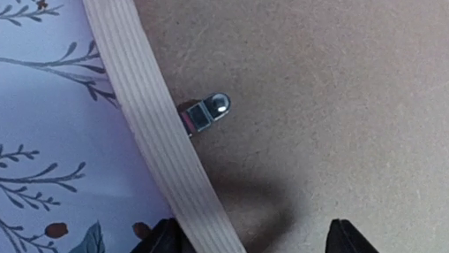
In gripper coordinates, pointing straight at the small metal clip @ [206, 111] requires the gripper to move up.
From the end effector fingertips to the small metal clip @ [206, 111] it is 46 mm.
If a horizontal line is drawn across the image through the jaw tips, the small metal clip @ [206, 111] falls above it.
